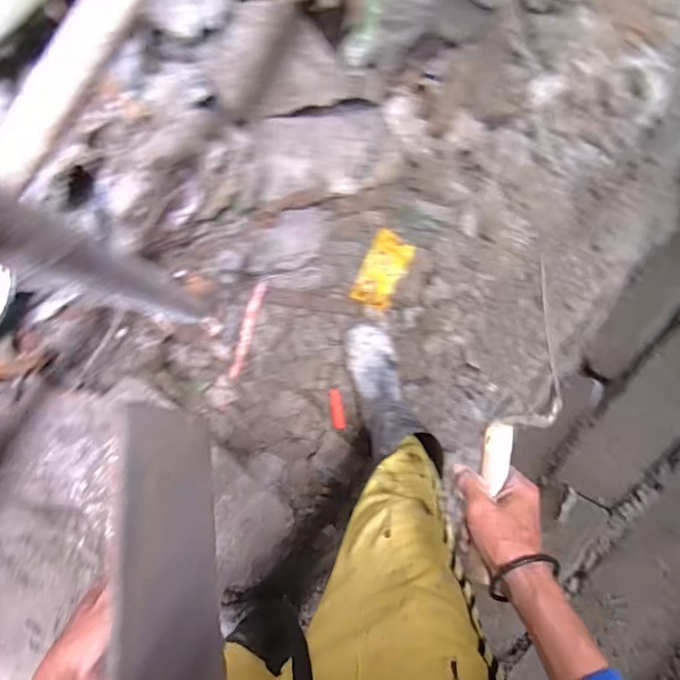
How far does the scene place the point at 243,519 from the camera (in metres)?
0.981

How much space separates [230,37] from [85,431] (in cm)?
78.8

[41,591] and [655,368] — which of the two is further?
[655,368]

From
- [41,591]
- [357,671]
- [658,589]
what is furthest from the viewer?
[41,591]

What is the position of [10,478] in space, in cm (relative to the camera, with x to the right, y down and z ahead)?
(-66.8, 28.0, 90.8)

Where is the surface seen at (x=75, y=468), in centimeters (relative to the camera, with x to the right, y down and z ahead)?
(-54.0, 26.2, 92.9)

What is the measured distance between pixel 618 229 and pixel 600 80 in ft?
1.130

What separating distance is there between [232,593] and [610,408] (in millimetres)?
930

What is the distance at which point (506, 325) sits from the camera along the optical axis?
127.9 centimetres

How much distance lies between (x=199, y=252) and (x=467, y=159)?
0.648 m

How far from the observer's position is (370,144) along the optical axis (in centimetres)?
113.5

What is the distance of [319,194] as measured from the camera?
44.15 inches

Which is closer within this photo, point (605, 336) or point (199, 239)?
point (199, 239)

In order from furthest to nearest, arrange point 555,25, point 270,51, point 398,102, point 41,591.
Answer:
1. point 555,25
2. point 398,102
3. point 270,51
4. point 41,591

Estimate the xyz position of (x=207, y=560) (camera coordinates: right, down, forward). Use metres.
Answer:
(-0.146, 0.242, 0.506)

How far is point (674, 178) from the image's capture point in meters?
1.386

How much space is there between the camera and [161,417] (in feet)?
1.589

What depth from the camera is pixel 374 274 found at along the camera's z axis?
117.1cm

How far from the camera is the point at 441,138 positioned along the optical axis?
120.3 cm

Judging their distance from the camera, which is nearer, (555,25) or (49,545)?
(49,545)

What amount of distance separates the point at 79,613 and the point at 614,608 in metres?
0.742

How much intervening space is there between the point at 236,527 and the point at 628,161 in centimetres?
128.6

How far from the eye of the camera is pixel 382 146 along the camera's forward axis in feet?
3.743
